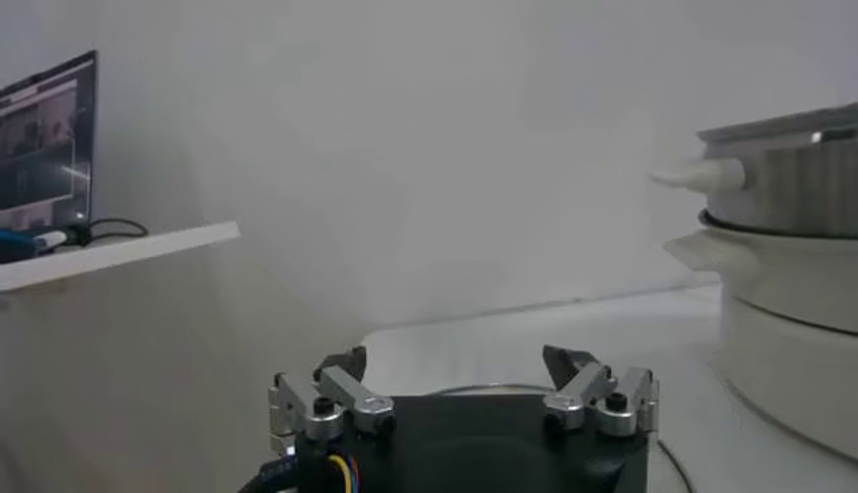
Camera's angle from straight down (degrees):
81
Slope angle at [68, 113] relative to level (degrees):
72
